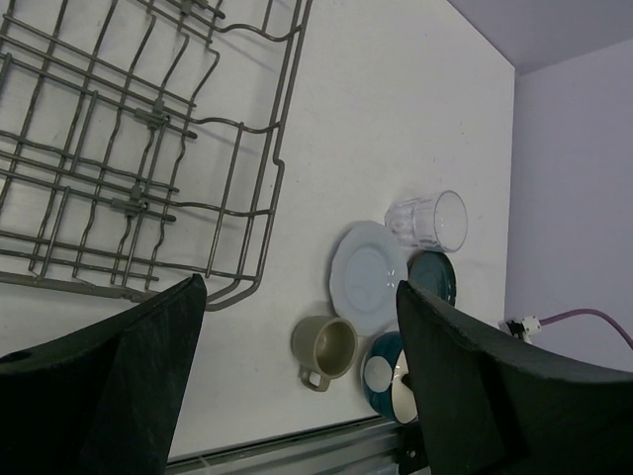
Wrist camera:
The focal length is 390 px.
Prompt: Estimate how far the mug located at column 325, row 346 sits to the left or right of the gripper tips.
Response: Right: 1.7 cm.

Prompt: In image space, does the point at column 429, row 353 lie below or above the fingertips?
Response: Below.

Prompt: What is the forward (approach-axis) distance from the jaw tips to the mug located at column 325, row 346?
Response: 11.8 cm.

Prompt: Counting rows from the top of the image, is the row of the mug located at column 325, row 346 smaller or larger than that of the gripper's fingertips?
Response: Larger.

